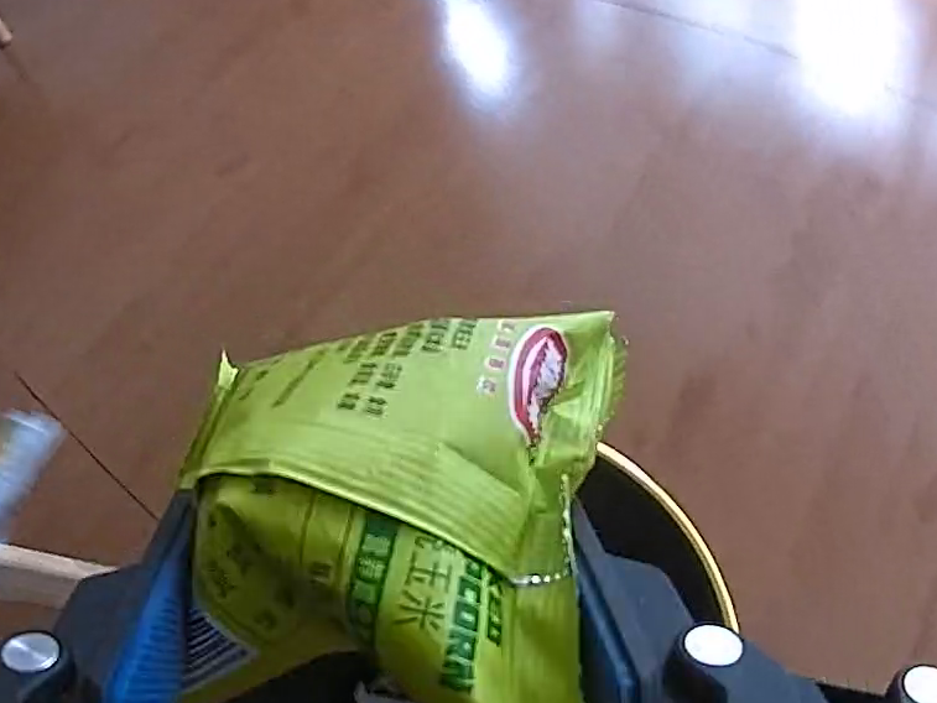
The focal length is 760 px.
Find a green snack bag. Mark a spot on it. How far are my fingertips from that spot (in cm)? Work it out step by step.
Where the fingertips would meet: pixel (380, 528), depth ≈ 12.9 cm
Green snack bag: pixel (384, 489), depth ≈ 9.8 cm
Ahead = object depth − fingertip depth = 9.8 − 12.9 = -3.1 cm
Right of the fingertips ≈ 0.0 cm
Down from the fingertips ≈ -1.4 cm
Total distance = √(ahead² + right² + down²) = √((-3.1)² + 0.0² + (-1.4)²) = 3.4 cm
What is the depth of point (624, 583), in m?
0.088
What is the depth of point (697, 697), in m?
0.068
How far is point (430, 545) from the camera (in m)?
0.095
